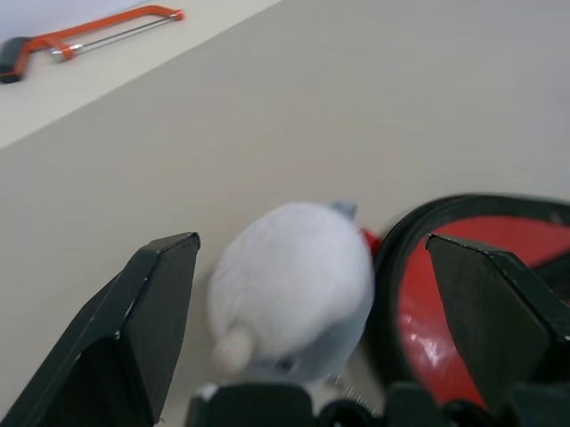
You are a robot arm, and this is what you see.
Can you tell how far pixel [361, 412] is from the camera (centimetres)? 6.2 centimetres
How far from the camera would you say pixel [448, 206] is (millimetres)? 190 millimetres
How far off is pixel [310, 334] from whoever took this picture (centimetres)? 11.8 centimetres
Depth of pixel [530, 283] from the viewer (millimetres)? 68 millimetres
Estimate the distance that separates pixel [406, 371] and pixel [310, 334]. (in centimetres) 4.9 centimetres
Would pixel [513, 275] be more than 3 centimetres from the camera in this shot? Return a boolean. True
